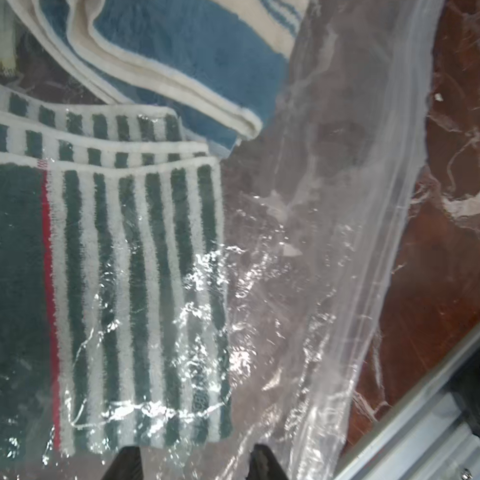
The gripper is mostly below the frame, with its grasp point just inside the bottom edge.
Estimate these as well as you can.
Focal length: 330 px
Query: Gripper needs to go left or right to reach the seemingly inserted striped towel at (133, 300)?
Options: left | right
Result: left
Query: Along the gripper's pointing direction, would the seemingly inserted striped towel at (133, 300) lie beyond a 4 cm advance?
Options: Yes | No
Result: Yes
